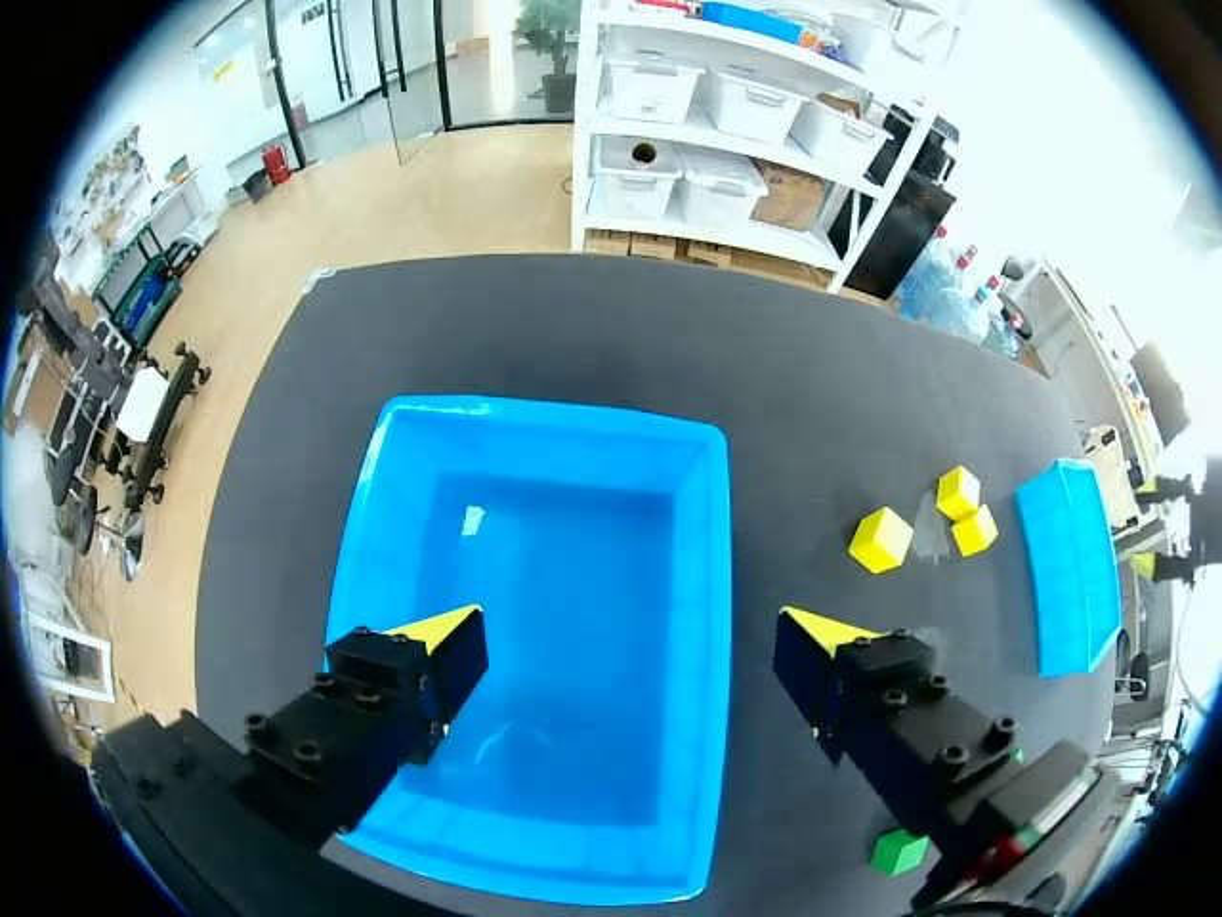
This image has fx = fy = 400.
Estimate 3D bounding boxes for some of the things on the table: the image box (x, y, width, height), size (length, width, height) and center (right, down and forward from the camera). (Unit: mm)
1. yellow cube: [848, 506, 65, 67]; [37, 34, 27]; [184, 57, 228] mm

